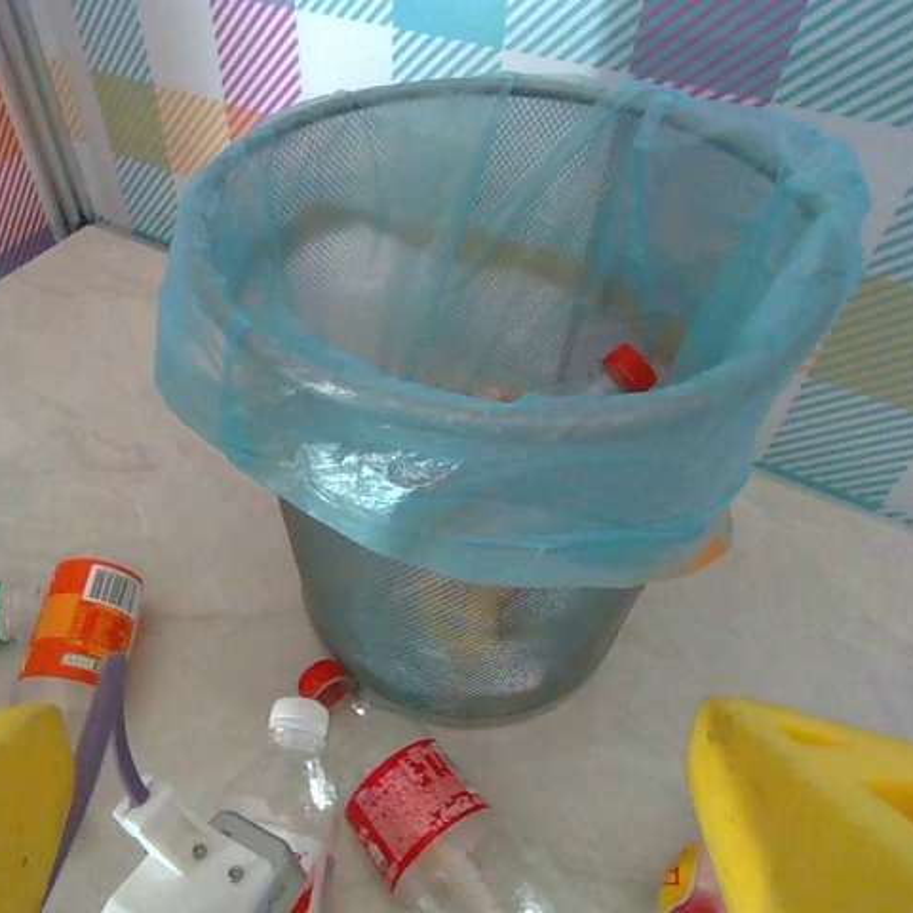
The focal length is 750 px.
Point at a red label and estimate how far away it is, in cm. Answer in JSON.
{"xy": [415, 797], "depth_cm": 36.7}
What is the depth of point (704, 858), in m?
0.344
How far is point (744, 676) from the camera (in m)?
0.464
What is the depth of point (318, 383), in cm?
24.1
